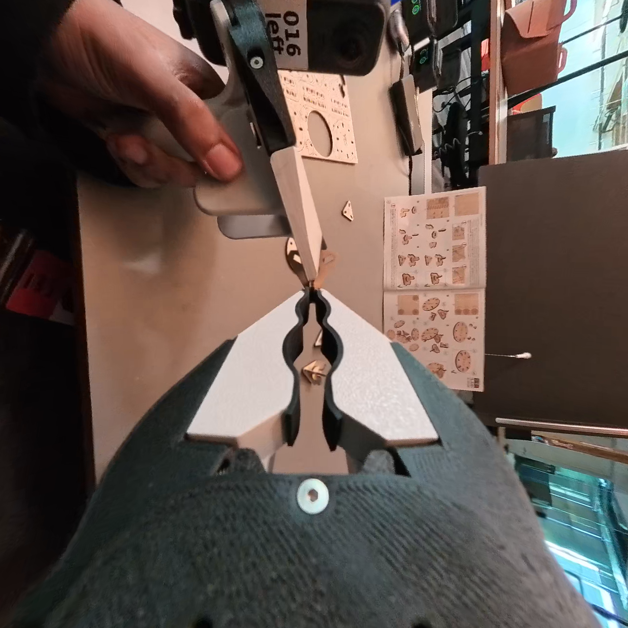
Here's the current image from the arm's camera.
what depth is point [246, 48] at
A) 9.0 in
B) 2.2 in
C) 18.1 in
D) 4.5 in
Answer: D
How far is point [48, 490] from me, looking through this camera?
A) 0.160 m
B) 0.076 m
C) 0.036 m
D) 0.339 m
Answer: A
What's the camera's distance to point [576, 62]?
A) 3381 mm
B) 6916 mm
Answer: A
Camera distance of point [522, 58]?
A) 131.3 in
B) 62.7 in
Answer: B
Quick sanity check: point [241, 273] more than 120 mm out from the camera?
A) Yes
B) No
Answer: A
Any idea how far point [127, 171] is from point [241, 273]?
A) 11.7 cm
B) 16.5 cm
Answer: A
